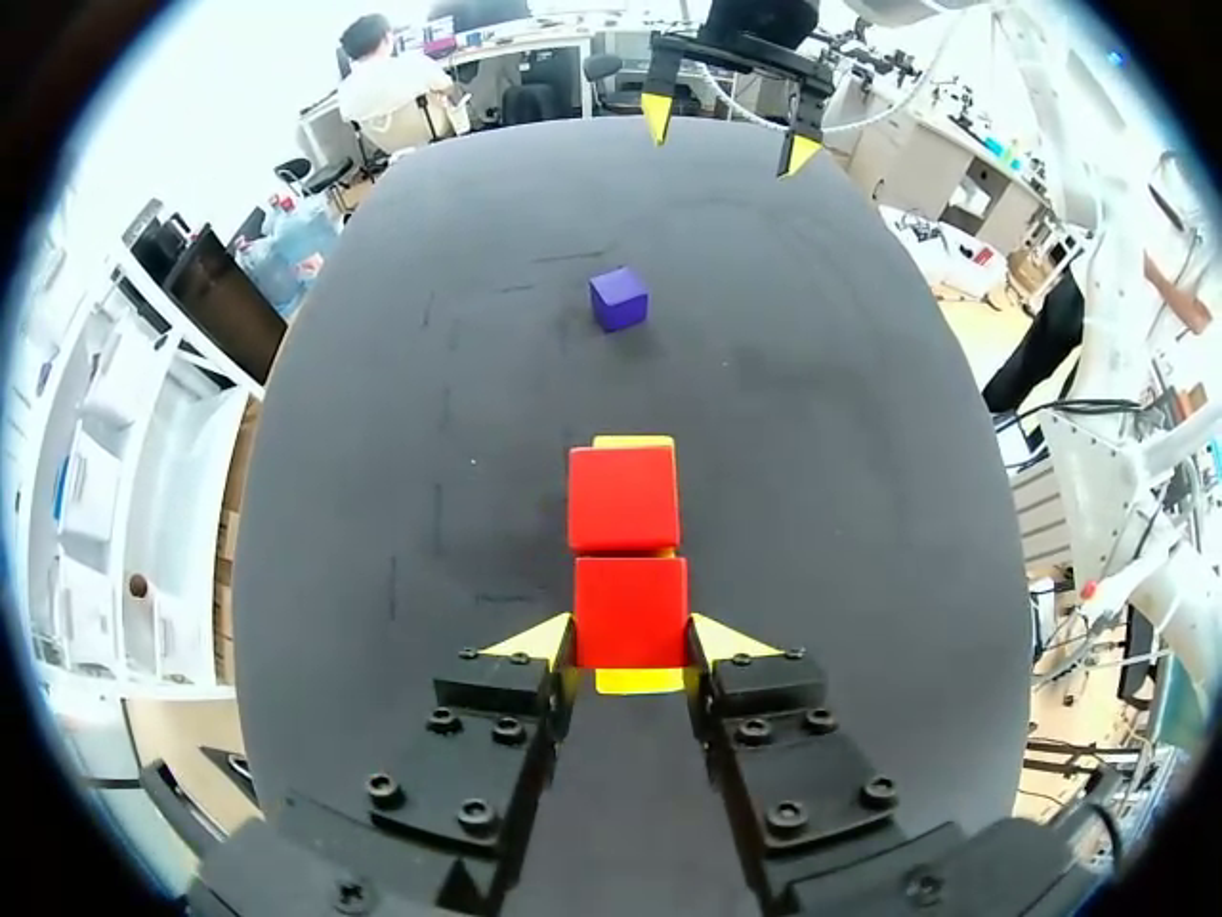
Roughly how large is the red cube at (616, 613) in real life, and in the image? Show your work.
True size ≈ 3.0 cm
Edge pixels: (573, 613), (688, 613)
Apparent size = 688 - 573 = 115 px
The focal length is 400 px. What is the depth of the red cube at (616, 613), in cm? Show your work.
Distance = focal length × true size / apparent size = 400 × 3.0 / 115 = 10.4 cm
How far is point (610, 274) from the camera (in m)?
0.263
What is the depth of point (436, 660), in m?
0.202
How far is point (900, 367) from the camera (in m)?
0.281
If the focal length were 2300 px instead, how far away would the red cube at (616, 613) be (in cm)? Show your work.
Distance = focal length × true size / apparent size = 2300 × 3.0 / 115 = 60.0 cm
